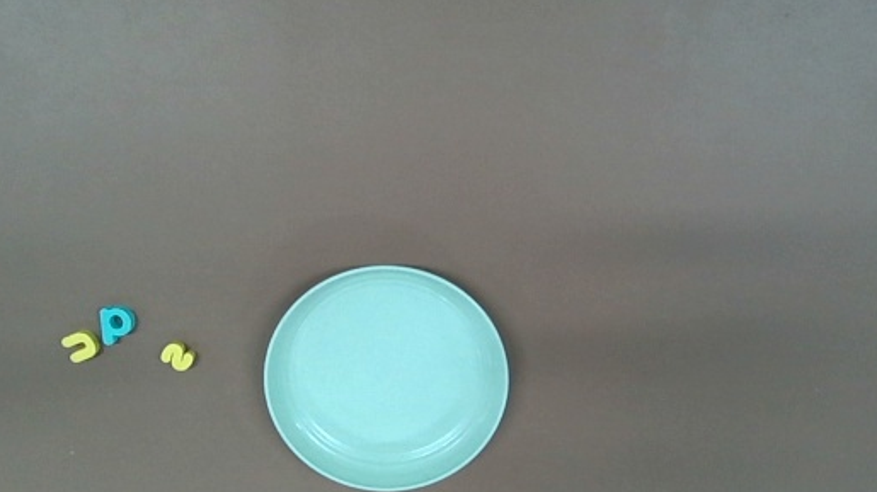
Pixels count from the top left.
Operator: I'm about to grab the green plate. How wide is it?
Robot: Roughly 19.8 centimeters.
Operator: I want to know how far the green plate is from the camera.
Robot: It's roughly 55.7 centimeters from the lens.
